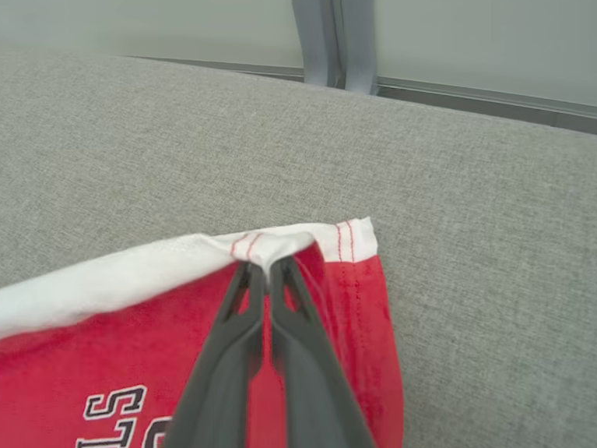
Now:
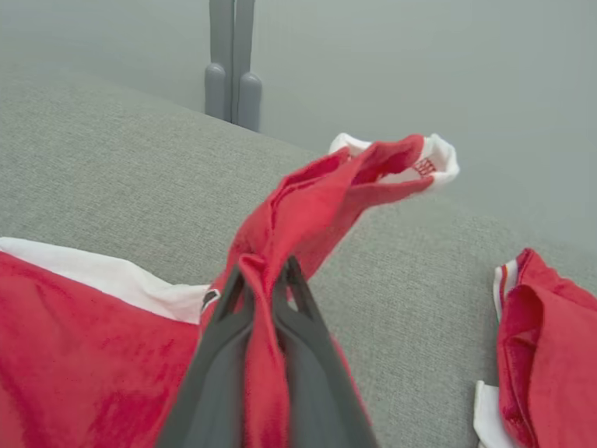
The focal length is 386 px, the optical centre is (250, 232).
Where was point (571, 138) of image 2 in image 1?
out of view
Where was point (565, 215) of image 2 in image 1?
out of view
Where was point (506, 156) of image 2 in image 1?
out of view
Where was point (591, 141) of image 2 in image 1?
out of view
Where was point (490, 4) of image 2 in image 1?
out of view
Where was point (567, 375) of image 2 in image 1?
out of view
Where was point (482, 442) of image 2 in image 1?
out of view
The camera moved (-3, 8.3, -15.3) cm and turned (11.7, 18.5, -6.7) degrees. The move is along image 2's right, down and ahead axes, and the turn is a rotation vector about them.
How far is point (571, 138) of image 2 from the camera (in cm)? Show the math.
In image 1: out of view, so can't triangulate
Estimated depth: about 54.1 cm
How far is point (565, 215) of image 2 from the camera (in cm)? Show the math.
In image 1: out of view, so can't triangulate
Estimated depth: about 63.6 cm
